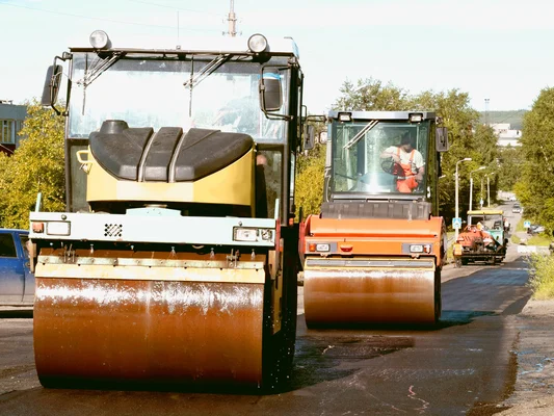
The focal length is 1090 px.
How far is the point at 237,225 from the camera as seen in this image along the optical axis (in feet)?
28.8

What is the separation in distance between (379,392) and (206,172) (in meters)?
2.55

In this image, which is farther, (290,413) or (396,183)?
(396,183)

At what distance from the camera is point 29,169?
41.0m

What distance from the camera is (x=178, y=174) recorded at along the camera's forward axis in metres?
9.11

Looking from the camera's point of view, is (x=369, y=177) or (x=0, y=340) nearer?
(x=0, y=340)

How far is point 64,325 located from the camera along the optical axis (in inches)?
349

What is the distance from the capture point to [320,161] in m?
57.6

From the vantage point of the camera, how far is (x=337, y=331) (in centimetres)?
1626

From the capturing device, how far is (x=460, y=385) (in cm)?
1030

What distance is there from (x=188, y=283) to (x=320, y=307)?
23.7ft

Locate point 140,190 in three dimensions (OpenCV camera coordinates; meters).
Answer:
(-1.14, -0.14, 9.14)

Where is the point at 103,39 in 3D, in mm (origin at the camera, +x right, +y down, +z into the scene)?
(-1629, -1585, 10211)

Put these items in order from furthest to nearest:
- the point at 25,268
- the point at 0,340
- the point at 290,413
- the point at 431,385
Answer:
the point at 25,268, the point at 0,340, the point at 431,385, the point at 290,413

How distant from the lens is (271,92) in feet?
33.0

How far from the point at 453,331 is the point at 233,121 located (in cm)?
748

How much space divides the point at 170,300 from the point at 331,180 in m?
10.1

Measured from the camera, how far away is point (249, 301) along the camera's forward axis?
8776 mm

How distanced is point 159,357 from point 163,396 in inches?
20.7

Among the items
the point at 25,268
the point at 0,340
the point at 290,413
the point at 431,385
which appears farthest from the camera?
the point at 25,268

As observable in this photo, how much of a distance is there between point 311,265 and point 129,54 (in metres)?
6.34

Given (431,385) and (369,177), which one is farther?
(369,177)

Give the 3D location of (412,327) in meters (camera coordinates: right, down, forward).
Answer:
(2.04, 1.80, 16.42)
